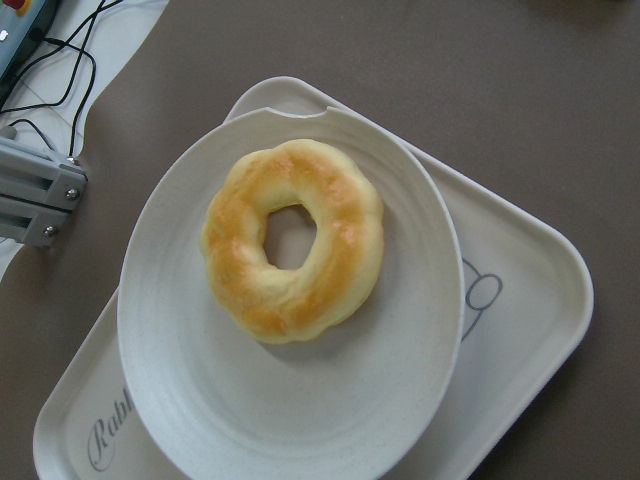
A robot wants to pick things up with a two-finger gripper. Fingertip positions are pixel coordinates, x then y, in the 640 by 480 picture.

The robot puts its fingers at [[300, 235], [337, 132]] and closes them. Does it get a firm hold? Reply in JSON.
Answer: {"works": true}

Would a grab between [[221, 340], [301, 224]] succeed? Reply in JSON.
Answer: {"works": true}

